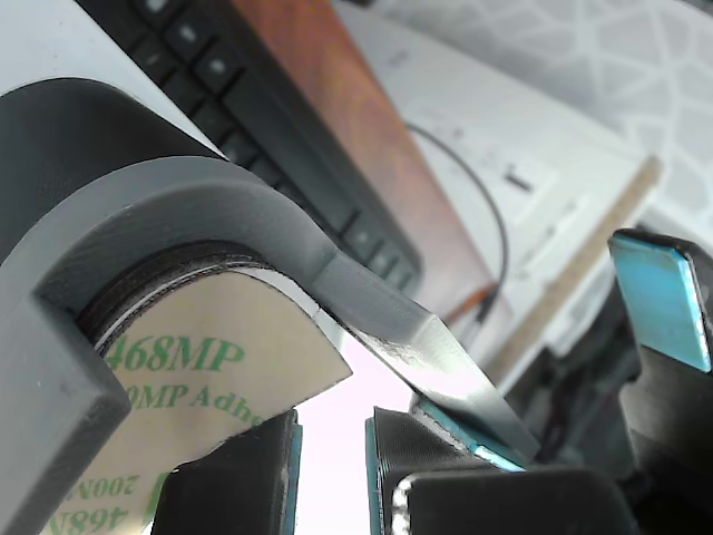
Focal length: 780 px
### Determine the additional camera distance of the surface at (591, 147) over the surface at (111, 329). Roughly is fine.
Around 1.6 metres, I think.

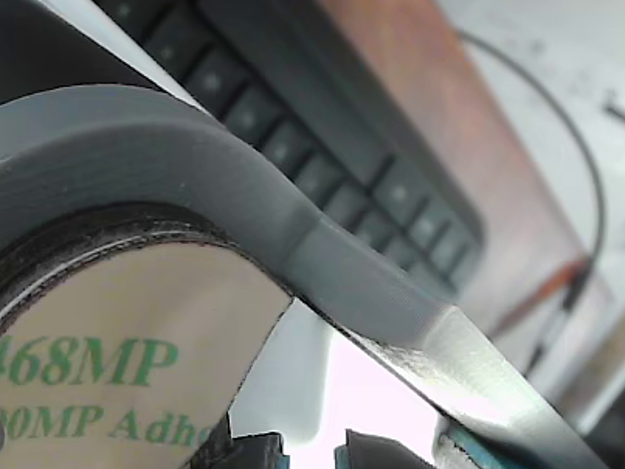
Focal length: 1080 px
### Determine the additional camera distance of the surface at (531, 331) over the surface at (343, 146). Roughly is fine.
Around 0.3 metres, I think.

